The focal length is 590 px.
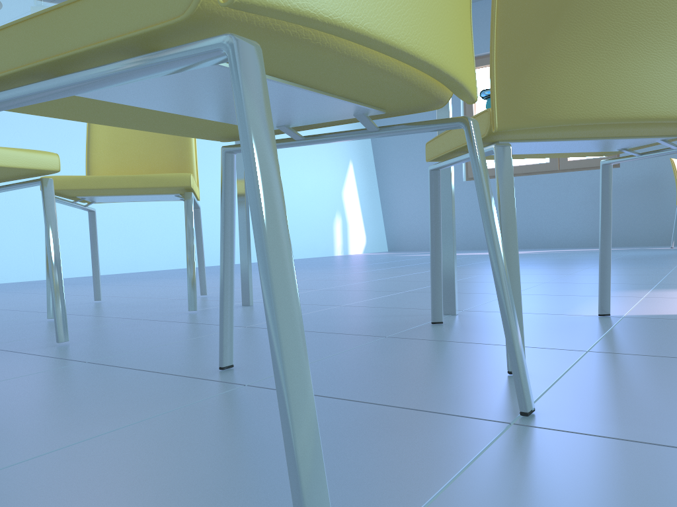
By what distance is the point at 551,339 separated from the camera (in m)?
1.01

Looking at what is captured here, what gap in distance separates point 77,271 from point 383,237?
3.62m

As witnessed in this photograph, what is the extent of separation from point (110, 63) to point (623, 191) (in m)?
5.57

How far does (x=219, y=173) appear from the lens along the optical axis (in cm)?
458

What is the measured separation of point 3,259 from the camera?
10.8 ft

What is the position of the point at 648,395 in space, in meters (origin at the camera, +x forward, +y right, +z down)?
(0.66, 0.35, 0.16)

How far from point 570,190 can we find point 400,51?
216 inches

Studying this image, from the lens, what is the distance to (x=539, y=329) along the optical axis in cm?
112

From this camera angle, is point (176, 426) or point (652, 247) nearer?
point (176, 426)

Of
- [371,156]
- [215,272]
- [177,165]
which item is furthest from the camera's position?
[371,156]

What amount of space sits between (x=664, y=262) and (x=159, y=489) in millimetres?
3040

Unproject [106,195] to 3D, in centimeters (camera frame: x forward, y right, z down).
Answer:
(168, -66, -17)

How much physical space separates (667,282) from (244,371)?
161cm

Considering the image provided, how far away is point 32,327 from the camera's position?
142cm

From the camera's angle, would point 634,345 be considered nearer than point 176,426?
No

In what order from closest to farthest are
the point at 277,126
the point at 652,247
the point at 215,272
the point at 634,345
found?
the point at 277,126
the point at 634,345
the point at 215,272
the point at 652,247

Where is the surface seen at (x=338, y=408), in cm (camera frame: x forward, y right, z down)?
(66, 0, 17)

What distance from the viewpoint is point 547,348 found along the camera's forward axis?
3.07 ft

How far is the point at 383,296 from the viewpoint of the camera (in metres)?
1.83

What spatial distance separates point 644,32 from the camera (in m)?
0.80

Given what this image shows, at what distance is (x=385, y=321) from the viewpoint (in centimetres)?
130

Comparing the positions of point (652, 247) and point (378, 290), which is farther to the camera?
point (652, 247)

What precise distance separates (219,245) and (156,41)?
4.25m
